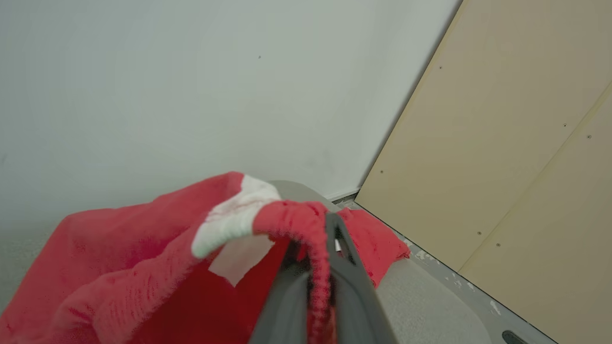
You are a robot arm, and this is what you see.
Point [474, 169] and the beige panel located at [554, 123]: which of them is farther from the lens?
point [474, 169]
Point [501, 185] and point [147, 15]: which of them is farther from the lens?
point [501, 185]
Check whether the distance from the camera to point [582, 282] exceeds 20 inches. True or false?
true
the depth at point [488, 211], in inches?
45.5 inches
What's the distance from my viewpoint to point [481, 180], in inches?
45.4 inches
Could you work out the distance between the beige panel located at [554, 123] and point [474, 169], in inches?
12.0 inches
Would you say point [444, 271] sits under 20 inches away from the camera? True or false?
false
